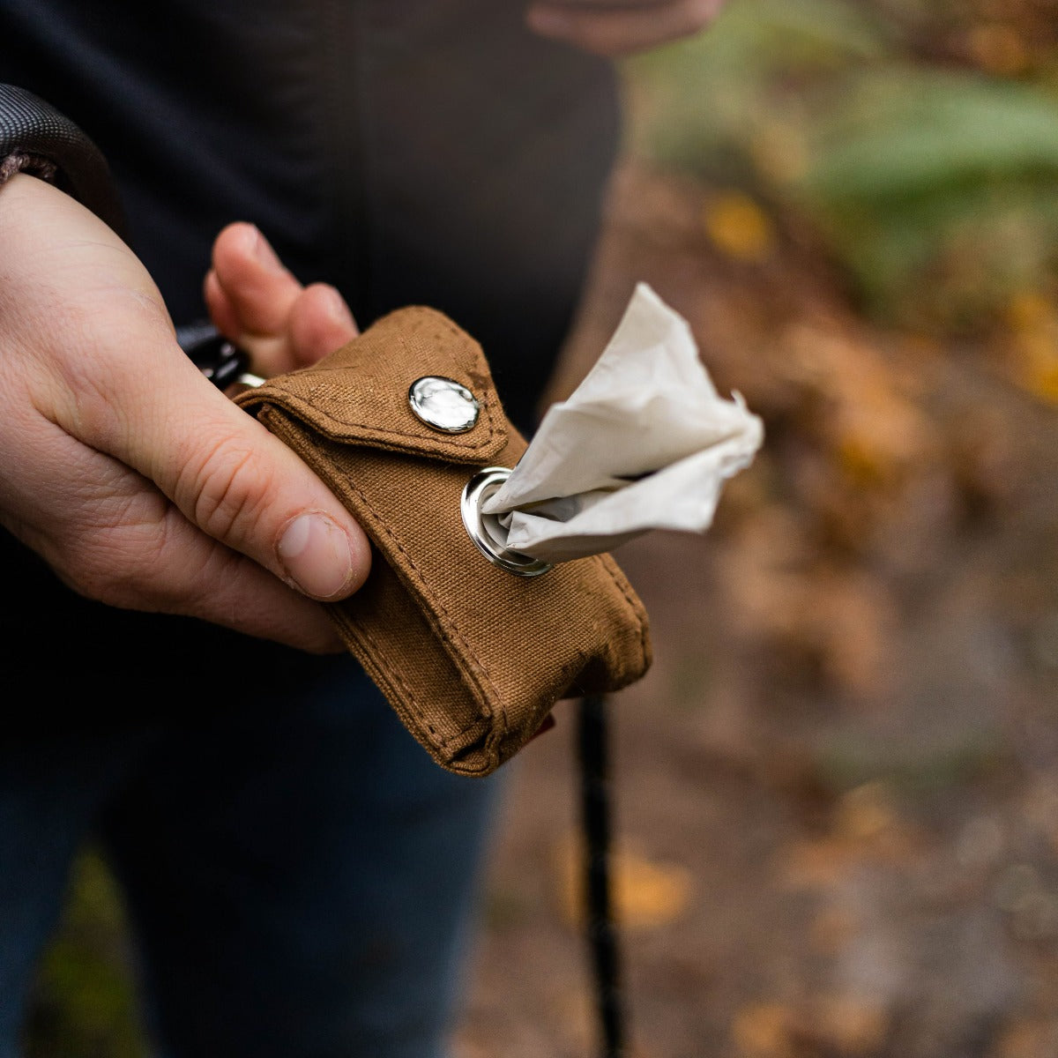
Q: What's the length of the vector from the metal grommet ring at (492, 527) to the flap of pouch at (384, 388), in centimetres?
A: About 4 cm
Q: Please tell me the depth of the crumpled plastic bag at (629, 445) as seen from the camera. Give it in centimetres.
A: About 30 cm
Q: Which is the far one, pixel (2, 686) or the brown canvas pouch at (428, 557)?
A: Pixel (2, 686)
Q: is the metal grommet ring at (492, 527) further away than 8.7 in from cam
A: Yes
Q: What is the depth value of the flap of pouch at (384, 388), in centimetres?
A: About 34 cm
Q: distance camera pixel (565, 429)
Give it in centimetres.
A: About 30 cm
